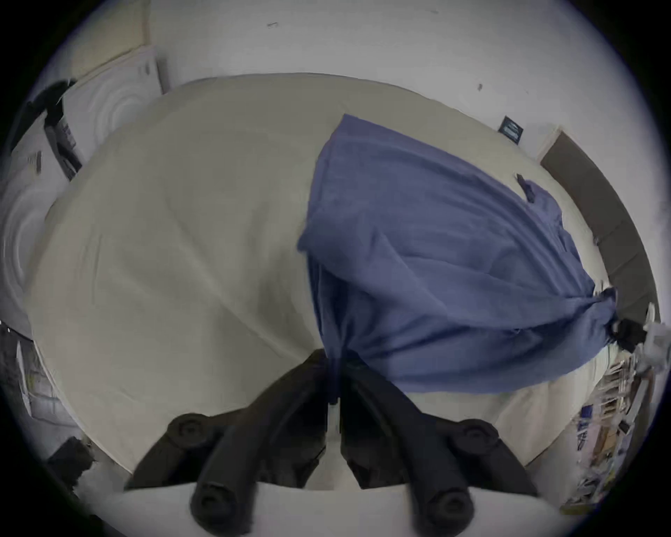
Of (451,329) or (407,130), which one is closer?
(451,329)

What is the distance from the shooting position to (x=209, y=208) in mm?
159

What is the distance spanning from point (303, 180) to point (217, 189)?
91 millimetres

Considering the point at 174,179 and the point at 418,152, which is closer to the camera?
the point at 174,179

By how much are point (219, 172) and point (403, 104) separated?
54.2 cm

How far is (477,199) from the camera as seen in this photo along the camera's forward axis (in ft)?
0.769

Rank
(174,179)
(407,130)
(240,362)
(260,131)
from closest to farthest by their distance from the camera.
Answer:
(240,362)
(174,179)
(260,131)
(407,130)

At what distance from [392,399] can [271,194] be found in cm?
18.3

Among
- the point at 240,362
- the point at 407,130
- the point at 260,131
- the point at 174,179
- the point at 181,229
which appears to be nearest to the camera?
the point at 240,362

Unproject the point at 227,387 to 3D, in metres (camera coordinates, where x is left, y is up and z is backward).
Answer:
(0.070, -0.076, -0.101)

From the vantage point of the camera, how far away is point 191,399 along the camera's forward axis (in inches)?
3.57

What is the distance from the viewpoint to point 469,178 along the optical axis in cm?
24.5

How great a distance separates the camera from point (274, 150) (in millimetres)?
207

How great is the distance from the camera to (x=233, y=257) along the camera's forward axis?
0.141 m

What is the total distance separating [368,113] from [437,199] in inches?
9.69

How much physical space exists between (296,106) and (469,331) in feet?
1.473

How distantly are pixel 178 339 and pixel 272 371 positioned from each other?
0.075m

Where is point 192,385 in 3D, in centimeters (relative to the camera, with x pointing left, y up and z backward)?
(9.7, -7.9, -9.6)

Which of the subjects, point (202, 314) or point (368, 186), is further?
point (368, 186)

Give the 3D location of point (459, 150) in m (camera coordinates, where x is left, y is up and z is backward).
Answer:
(-0.249, 0.239, -0.302)

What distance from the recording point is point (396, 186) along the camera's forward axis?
8.43 inches

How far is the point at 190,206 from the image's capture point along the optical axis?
0.517 feet

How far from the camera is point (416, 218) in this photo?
206 millimetres
